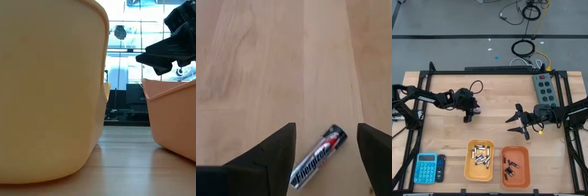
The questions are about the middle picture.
The gripper is lined up with the silver-and-black battery seen at (x=318, y=157) once it moves 0.7 centimeters left and 2.2 centimeters down.
The camera sees the silver-and-black battery seen at (x=318, y=157) at a depth of 11.9 centimeters.
